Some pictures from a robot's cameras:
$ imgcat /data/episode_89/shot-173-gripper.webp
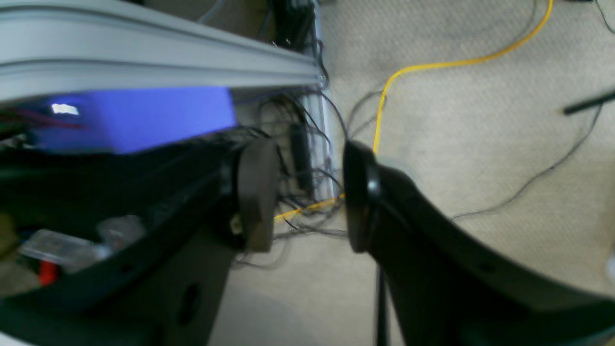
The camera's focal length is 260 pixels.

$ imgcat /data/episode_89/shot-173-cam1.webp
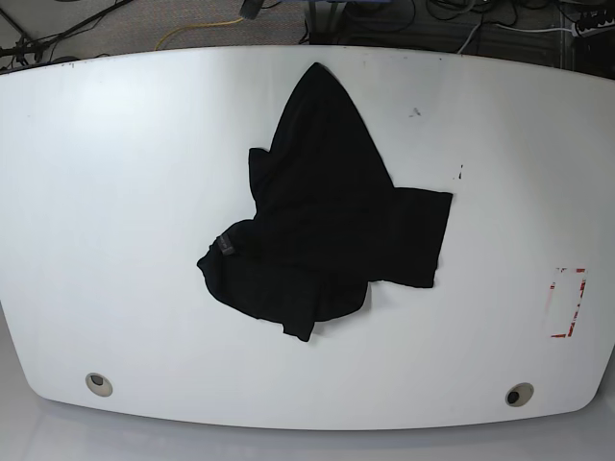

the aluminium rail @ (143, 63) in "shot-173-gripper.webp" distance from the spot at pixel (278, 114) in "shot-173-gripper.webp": 64.2 centimeters
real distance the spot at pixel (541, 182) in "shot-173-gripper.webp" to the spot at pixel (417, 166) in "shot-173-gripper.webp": 32.2 centimeters
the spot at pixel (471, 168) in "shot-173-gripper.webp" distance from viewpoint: 74.7 centimeters
